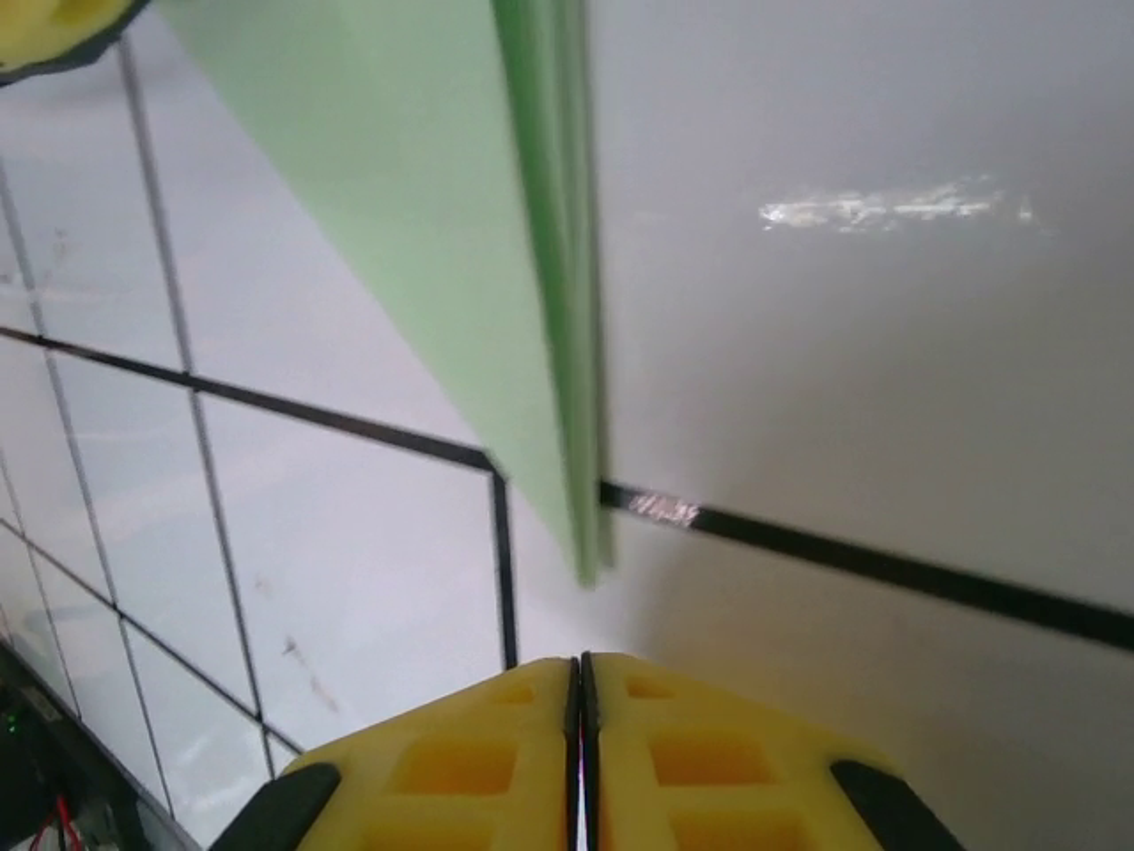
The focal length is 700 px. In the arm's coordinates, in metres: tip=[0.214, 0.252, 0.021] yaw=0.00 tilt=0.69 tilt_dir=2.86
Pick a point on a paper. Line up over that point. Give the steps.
Paper: at (408, 213)
Where the gripper would land: (629, 652)
Gap right in the picture ≈ -0.038 m
Gap up in the picture ≈ 0.062 m
Picture right, in the arm's axes = (cos(yaw), sin(yaw)) = (cos(0.00), sin(0.00)) = (1.000, 0.000)
Picture up, in the arm's axes = (-sin(yaw), cos(yaw)) = (0.000, 1.000)
Move = gap right × picture right + gap up × picture up = -0.038 × (1.000, 0.000) + 0.062 × (0.000, 1.000) = (-0.038, 0.062) m
New position = tip + move = (0.214, 0.252) + (-0.038, 0.062) = (0.176, 0.314) m
Distance to move = √((-0.038)² + 0.062²) = 0.073 m
Already lined up (within 0.02 m)? 0.073 ≥ 0.02, so no
